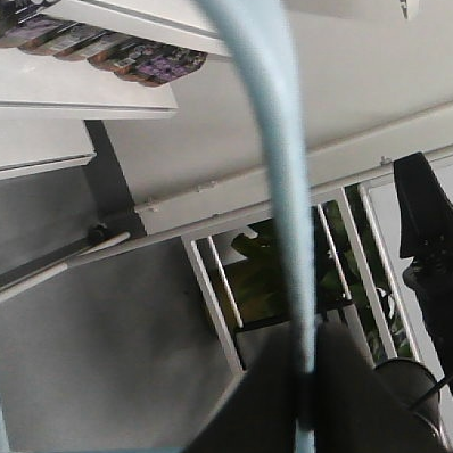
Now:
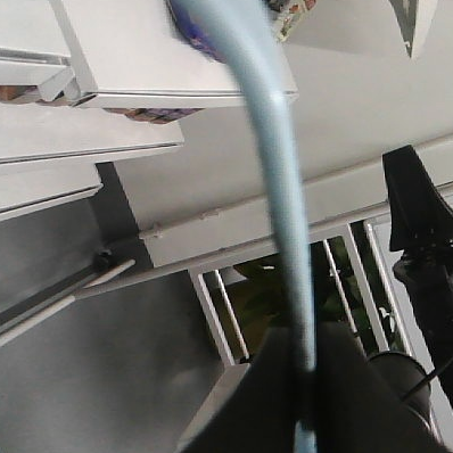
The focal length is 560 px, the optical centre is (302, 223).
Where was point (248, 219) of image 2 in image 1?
[244, 190]
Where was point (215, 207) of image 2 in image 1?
[211, 179]
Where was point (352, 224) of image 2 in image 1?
[347, 190]
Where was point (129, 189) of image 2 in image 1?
[124, 161]
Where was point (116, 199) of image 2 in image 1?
[111, 172]
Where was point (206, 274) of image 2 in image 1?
[202, 247]
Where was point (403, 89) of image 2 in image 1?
[401, 55]
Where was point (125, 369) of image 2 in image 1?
[120, 341]
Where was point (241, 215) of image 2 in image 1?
[237, 187]
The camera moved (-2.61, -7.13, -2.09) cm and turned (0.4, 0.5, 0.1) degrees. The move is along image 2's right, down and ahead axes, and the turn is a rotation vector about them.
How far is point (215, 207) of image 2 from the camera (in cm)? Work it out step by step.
Same point in image 1: (211, 179)
Lens distortion: small
With the camera's turn undone = (211, 179) rotated by (-0.4, -0.5, -0.1) degrees = (206, 183)
Parallax in y = 183 - 207 = -24 px
Pixels from centre = 183 - 223 = -40 px
Depth = (focal length × move down - pixels from centre × move ahead) / parallax = (560 × (-7.13) - (-40) × (-2.09)) / (-24) = (-3992.8 - 83.6) / (-24) = -4076.4 / (-24) = 169.8 cm
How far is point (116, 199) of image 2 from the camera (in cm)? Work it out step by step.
Same point in image 1: (111, 172)
Lens distortion: small
With the camera's turn undone = (111, 172) rotated by (-0.4, -0.5, -0.1) degrees = (106, 176)
Parallax in y = 176 - 199 = -23 px
Pixels from centre = 176 - 223 = -47 px
Depth = (focal length × move down - pixels from centre × move ahead) / parallax = (560 × (-7.13) - (-47) × (-2.09)) / (-23) = (-3992.8 - 98.23) / (-23) = -4091.03 / (-23) = 177.9 cm
